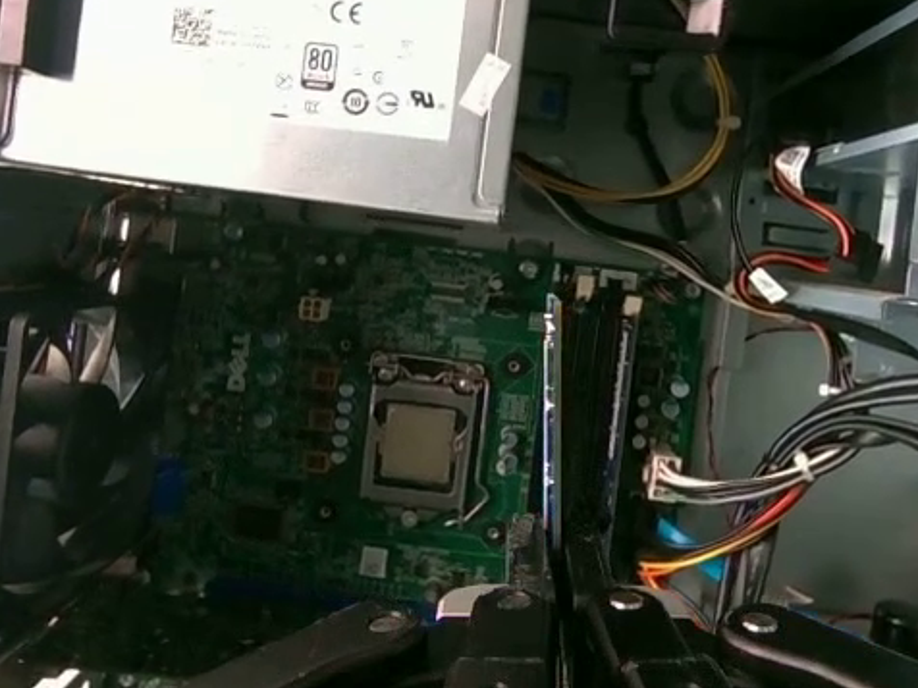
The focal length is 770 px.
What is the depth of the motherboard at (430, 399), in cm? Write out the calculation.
True size ≈ 15.9 cm
Endpoints: (414, 601), (444, 244)
Size in the image = √((444 − 414)² + (601 − 244)²) = 358 px
Distance = focal length × true size / size in the image = 770 × 15.9 / 358 = 34.2 cm
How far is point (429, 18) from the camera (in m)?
0.20
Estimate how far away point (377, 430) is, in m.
0.33
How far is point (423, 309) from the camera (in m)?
0.34
